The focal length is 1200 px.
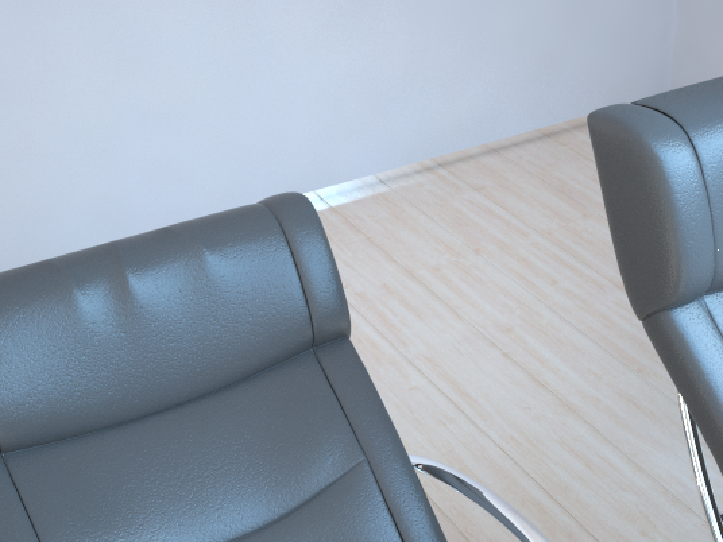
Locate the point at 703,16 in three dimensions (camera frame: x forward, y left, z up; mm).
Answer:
(4630, -1351, 1004)

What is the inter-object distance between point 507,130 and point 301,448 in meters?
2.76

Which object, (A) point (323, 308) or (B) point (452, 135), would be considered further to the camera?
(B) point (452, 135)

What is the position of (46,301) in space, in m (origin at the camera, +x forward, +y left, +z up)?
(2.01, 0.52, -0.05)

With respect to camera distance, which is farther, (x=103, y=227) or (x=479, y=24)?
(x=479, y=24)

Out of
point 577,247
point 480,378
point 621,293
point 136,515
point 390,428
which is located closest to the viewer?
point 136,515

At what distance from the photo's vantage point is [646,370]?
10.9ft

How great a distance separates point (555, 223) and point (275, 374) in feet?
6.95

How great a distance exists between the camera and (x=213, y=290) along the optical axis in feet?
6.93

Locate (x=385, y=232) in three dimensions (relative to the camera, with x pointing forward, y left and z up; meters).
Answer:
(4.09, -0.08, 0.13)

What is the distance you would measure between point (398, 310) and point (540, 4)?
57.9 inches

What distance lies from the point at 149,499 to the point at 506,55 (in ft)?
9.43

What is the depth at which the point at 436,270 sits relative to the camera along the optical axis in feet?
12.6

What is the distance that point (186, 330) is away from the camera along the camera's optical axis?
6.87 ft

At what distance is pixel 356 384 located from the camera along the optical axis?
215 cm

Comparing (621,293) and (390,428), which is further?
(621,293)

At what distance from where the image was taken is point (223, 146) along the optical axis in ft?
13.3

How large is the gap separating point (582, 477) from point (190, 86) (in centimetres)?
184

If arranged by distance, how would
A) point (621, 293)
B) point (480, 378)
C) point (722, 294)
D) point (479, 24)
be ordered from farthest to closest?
point (479, 24) → point (621, 293) → point (480, 378) → point (722, 294)

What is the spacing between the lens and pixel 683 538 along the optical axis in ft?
8.97

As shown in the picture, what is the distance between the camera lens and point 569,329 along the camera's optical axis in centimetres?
351

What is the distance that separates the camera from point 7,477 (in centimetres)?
196

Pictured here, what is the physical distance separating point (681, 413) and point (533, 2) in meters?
2.84
